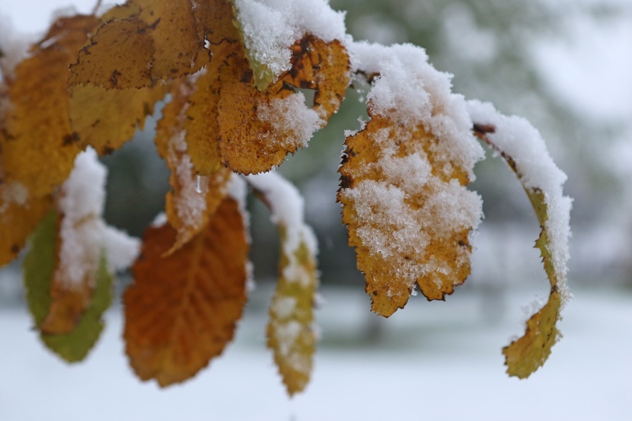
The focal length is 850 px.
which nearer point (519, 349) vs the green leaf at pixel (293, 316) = Point (519, 349).
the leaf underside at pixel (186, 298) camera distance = 276 millimetres.
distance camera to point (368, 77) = 200 millimetres.
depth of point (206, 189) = 221 millimetres.
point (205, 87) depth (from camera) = 196 millimetres.
